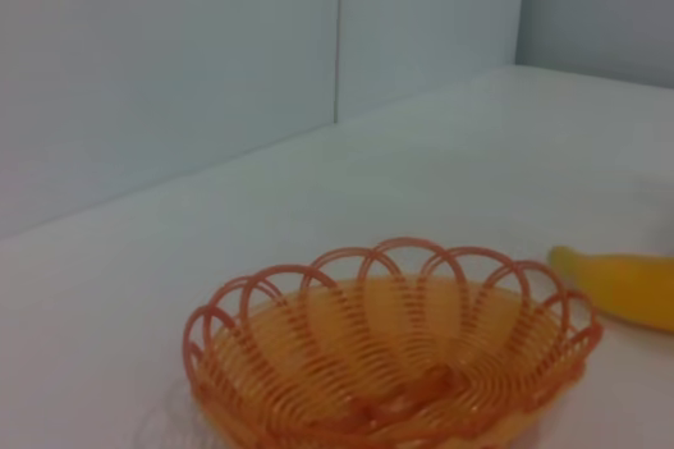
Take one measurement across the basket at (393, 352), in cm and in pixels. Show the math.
Real span ≈ 16.0 cm
Edges: (182, 343), (597, 343)
Span in the image = 597 - 182 = 415 px
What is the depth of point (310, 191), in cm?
57.8
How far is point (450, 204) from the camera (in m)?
0.555
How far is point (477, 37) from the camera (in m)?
0.912
